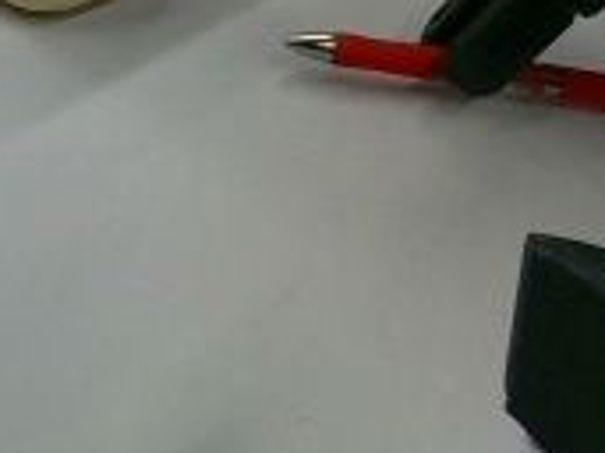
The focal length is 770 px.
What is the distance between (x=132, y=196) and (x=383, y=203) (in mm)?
77

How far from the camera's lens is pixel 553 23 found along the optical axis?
26.6 centimetres

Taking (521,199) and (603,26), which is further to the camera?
(603,26)

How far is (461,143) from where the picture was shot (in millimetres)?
275

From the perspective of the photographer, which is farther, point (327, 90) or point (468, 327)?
point (327, 90)

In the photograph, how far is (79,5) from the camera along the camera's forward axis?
270 millimetres

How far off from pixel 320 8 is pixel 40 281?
0.179 metres

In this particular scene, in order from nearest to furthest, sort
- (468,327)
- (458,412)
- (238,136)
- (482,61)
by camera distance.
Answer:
(458,412)
(468,327)
(238,136)
(482,61)

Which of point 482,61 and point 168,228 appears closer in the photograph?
point 168,228

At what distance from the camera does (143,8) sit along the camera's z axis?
29.0 cm

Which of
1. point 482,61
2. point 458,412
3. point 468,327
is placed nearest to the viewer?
point 458,412

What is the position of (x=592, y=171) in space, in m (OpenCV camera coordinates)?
(0.096, -0.019, 0.281)

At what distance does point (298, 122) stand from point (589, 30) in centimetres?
15.8

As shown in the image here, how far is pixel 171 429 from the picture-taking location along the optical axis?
6.82 inches

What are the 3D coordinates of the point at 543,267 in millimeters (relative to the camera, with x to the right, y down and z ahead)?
(28, 5, 98)

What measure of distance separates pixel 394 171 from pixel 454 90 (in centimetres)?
5.9

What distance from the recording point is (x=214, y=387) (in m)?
0.184

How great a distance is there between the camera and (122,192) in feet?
0.724

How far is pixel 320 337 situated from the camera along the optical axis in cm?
20.2

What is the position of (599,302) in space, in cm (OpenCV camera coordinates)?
(3.1, 0.8, 9.0)

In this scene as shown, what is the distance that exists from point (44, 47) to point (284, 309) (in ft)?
0.434

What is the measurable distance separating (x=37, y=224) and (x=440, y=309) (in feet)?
0.372

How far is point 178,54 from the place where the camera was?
0.275m
